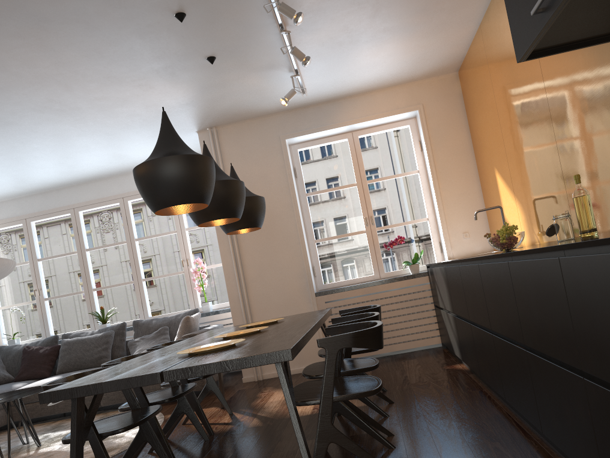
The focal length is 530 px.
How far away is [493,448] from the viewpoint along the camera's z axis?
241 cm

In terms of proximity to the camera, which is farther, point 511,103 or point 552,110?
point 511,103

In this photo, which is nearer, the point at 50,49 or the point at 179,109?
the point at 50,49

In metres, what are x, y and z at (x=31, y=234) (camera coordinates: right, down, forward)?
(-3.63, 0.07, 7.07)

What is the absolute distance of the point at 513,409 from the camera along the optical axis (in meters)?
2.94

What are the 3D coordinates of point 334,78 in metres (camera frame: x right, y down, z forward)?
(0.28, -1.42, 5.17)

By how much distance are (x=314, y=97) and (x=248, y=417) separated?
3259 mm

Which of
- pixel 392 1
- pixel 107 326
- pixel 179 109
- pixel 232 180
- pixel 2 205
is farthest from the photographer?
pixel 2 205

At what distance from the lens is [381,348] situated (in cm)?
242

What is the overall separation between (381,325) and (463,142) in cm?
366

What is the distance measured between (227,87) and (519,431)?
3.69 metres

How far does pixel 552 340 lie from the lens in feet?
6.42

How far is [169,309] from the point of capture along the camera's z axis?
61.2 metres

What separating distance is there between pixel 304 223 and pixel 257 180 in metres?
0.71

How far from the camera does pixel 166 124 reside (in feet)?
9.03

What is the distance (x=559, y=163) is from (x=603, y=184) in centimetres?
57

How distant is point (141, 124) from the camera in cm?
537

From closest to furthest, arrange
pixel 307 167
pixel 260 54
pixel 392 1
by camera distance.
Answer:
pixel 392 1, pixel 260 54, pixel 307 167

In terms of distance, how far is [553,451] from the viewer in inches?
88.4

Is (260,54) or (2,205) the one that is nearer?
(260,54)

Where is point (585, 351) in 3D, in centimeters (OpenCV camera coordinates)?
(89, 39, 166)

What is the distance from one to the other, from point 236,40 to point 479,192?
2926 mm

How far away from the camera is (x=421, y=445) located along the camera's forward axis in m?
2.63
